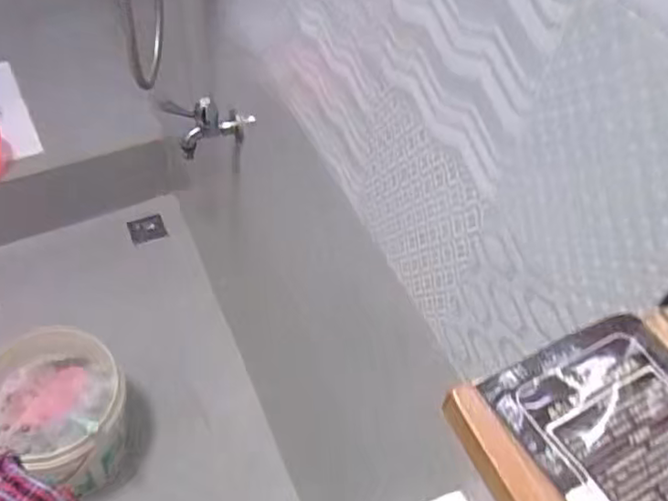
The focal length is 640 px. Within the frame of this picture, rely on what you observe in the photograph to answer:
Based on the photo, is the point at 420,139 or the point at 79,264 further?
the point at 79,264

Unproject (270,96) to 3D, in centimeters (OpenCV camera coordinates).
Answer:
(-10.6, -25.1, 103.9)

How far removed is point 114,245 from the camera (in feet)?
5.60

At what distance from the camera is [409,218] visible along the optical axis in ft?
1.68

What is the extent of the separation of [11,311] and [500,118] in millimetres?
1706

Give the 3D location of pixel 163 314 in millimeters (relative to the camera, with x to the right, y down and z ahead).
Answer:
(-460, 168, 1699)

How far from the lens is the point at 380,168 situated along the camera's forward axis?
530 millimetres

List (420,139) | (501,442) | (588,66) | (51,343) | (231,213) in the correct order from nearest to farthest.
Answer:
1. (501,442)
2. (588,66)
3. (420,139)
4. (51,343)
5. (231,213)

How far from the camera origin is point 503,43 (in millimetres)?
356

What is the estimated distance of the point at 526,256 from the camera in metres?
0.39

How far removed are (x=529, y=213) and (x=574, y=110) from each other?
0.07 meters

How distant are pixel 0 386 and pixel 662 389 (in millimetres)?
1262

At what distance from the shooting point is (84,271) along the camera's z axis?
1709 mm

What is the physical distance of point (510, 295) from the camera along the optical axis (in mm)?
417

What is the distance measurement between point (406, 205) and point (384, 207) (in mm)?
37

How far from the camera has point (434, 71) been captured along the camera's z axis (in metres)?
0.43

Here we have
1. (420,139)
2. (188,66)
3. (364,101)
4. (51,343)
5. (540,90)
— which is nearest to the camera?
(540,90)

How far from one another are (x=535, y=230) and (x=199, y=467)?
1373 millimetres

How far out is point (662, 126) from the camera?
28.0 centimetres

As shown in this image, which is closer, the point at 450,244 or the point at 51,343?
the point at 450,244

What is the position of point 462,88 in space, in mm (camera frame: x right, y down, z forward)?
(77, -99, 395)

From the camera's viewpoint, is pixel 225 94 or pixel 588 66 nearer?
pixel 588 66

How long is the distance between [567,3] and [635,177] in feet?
0.28
